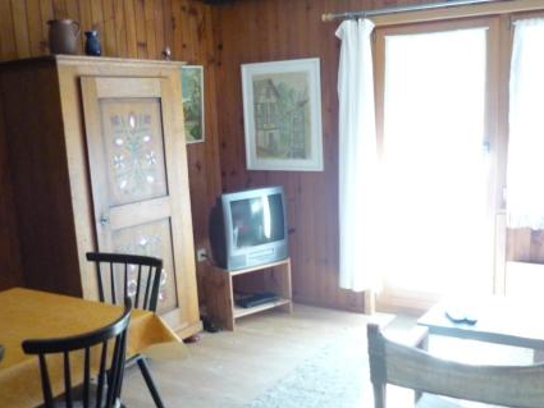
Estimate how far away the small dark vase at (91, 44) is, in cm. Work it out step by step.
Opposite edges: (92, 29), (93, 56)
Real span ≈ 14.3 cm
Span in pixels = √((93 − 92)² + (56 − 29)²) = 27 px
Focal length ≈ 640 px
Distance from the camera = focal length × real span / span in pixels = 640 × 14.3 / 27 = 339.0 cm
